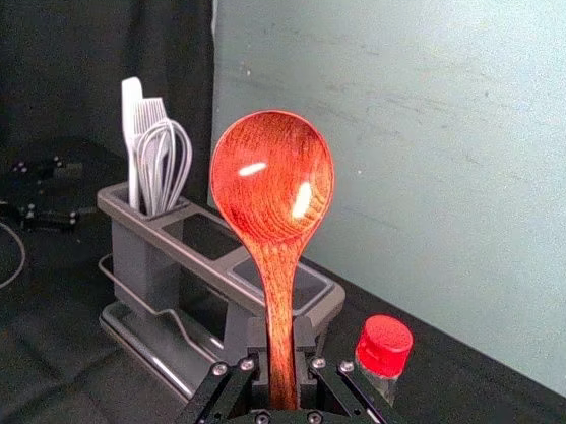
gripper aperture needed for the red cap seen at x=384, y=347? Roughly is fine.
3cm

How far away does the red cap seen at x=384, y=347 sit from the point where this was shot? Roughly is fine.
23cm

